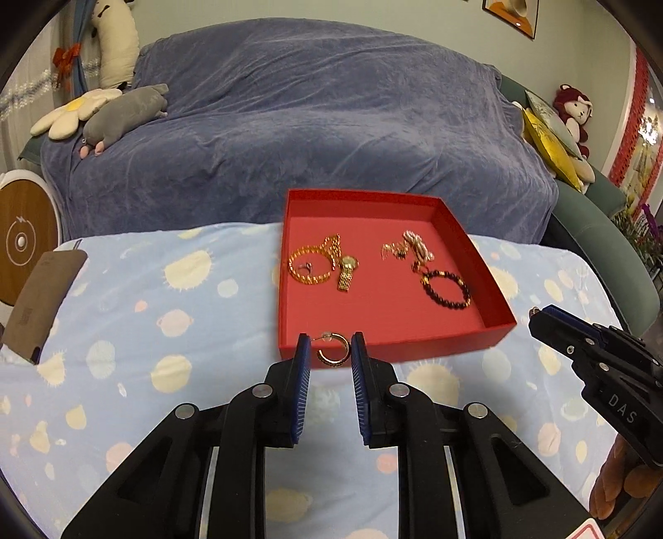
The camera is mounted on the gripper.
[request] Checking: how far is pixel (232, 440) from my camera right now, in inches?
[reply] 2.1 in
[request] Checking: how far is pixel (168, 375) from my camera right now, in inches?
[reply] 7.7 in
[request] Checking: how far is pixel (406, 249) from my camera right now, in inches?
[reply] 13.8 in
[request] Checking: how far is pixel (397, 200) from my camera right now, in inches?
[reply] 14.6 in
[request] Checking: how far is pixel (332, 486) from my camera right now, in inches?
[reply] 6.2 in
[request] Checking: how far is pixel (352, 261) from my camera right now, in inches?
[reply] 12.5 in
